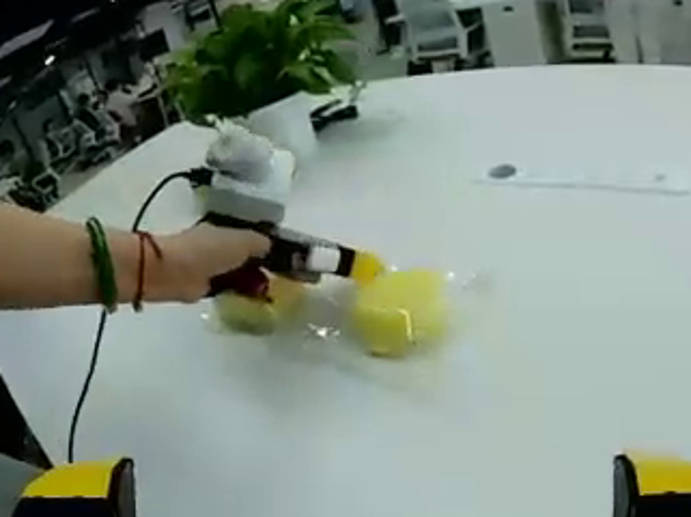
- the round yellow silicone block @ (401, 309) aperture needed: 7.6 cm.
